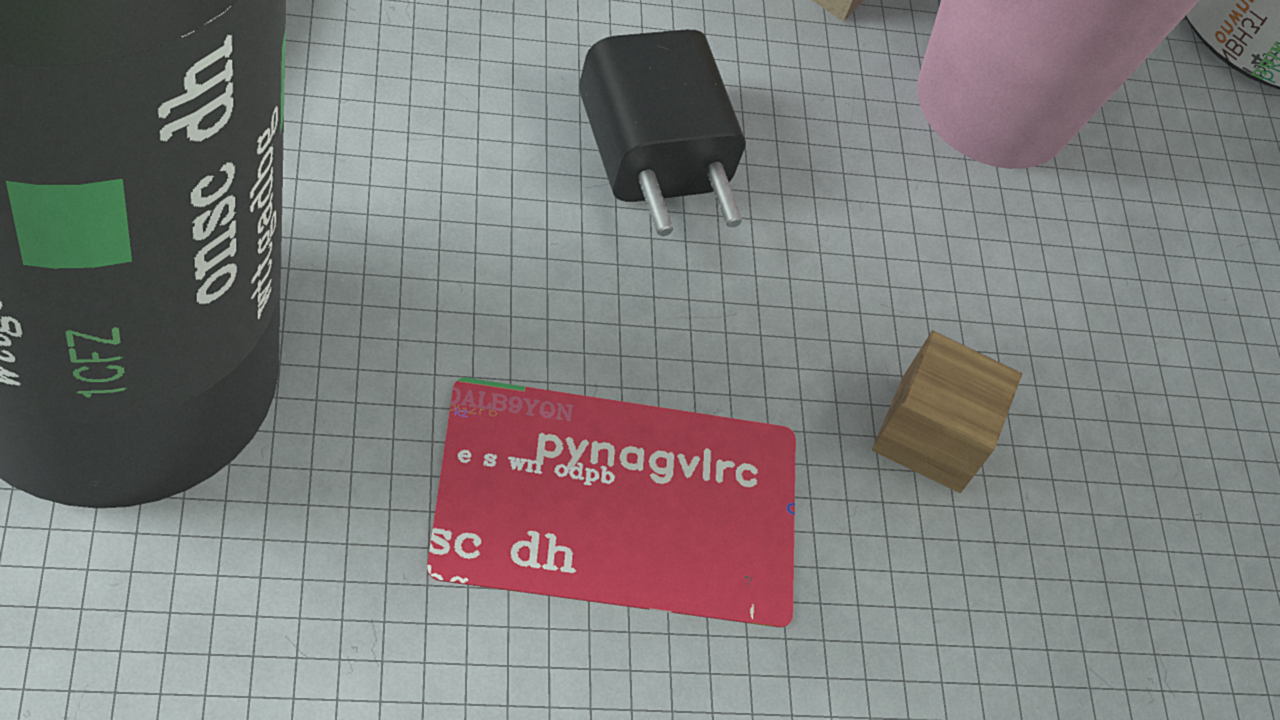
the spot at pixel x=112, y=306 vs the charger @ x=662, y=120 farther: charger @ x=662, y=120
direct distance the cube @ x=947, y=412–the charger @ x=662, y=120 (inches): 4.1
the cube @ x=947, y=412 depth (from camera) (inches): 15.9
the card @ x=616, y=504 z distance from camera (inches): 15.8
measured depth of the spot at pixel x=503, y=473 (inches): 15.7
Distance (the spot at pixel x=975, y=360, the card @ x=616, y=504) (inches): 3.7
the spot at pixel x=585, y=534 depth (from camera) (inches): 15.6
distance the spot at pixel x=15, y=14 to the spot at pixel x=820, y=611 (inches): 9.1
